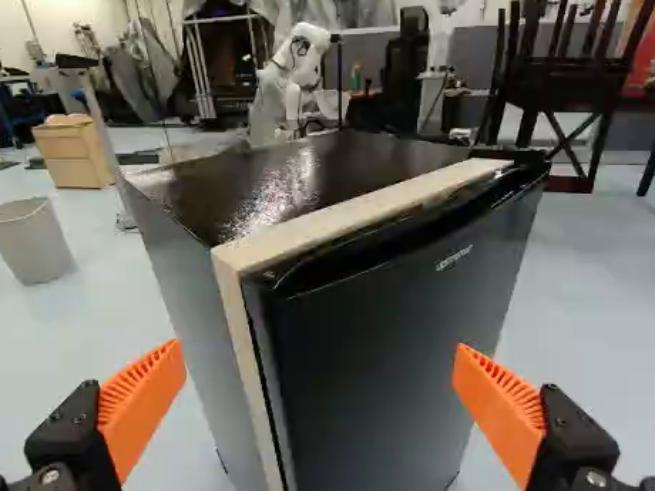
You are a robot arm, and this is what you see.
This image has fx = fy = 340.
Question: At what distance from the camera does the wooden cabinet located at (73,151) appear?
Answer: 118.1 in

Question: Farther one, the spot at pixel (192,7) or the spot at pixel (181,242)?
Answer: the spot at pixel (192,7)

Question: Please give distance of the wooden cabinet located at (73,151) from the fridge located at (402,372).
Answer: 142.2 in

